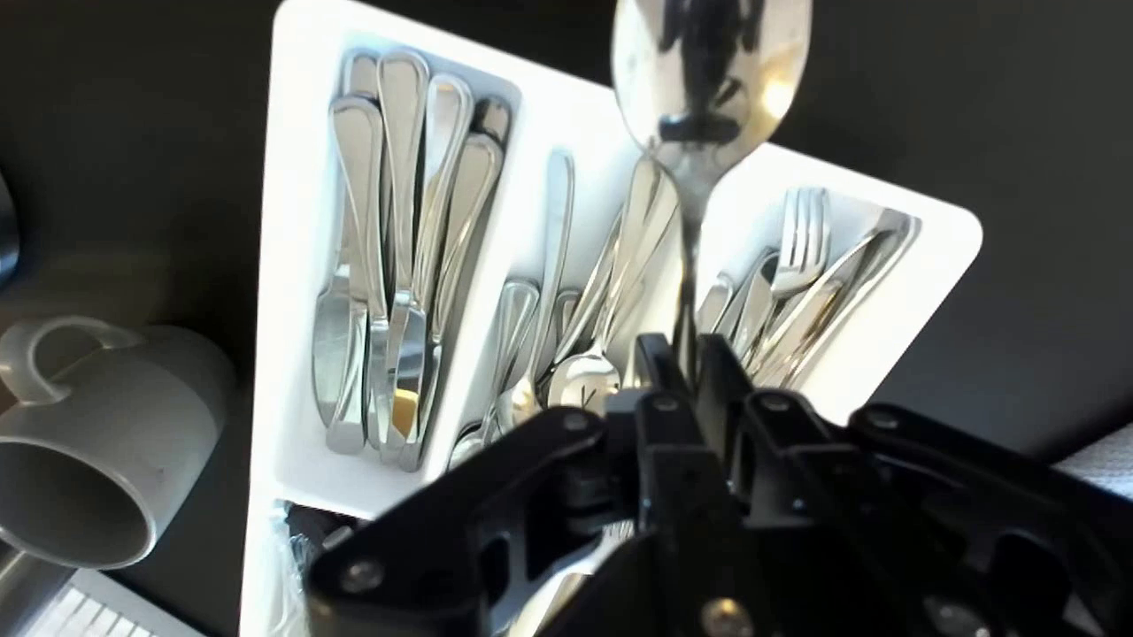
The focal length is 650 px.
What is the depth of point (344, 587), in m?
0.081
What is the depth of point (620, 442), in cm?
12.5
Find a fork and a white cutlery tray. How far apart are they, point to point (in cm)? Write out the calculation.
Fork: pixel (805, 234), depth ~ 30.6 cm
White cutlery tray: pixel (288, 266), depth ~ 29.9 cm
Gap across the image ~ 24.1 cm
Depth gap = 30.6 - 29.9 = 0.7 cm
Total distance = sqrt(gap across the image**2 + depth gap**2) = sqrt(24.1**2 + 0.7**2) = 24.1 cm
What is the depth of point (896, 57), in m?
0.271
